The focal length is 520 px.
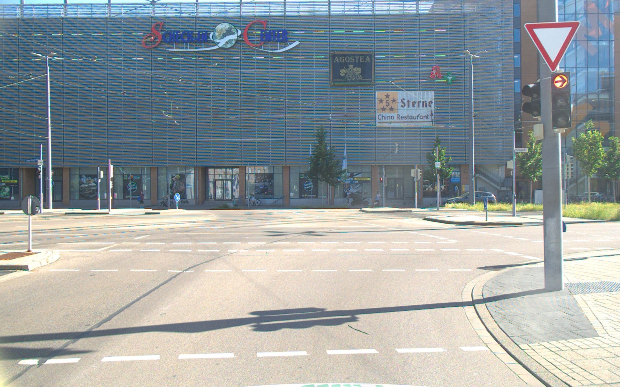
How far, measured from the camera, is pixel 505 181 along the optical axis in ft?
213

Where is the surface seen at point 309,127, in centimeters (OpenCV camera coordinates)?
(-62, -716, 6255)

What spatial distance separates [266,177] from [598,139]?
35.6 m

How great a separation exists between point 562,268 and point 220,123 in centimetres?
5570

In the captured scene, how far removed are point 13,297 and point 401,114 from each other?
57.8m

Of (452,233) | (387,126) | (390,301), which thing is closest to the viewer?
(390,301)

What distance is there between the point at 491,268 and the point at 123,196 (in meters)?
59.4

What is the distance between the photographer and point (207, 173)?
2578 inches

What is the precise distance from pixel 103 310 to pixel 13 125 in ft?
219

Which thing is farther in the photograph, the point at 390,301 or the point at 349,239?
the point at 349,239

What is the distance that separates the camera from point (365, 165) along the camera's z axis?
63.0m

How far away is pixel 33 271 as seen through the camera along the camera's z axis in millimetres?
9546

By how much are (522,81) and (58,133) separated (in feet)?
193

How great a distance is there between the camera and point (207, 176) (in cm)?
6540

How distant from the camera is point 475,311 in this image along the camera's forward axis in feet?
22.5

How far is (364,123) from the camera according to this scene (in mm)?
62476

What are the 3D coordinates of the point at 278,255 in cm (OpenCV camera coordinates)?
(-83, 144, 1200)

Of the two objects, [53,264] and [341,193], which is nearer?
[53,264]

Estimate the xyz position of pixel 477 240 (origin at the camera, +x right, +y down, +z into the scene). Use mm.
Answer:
(4893, 1442, 15685)

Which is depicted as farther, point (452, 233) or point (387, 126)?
point (387, 126)

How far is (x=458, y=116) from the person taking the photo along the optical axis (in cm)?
6227

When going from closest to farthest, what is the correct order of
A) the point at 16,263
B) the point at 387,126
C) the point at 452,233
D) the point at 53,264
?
the point at 16,263 < the point at 53,264 < the point at 452,233 < the point at 387,126

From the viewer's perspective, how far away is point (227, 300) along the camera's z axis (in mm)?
7328
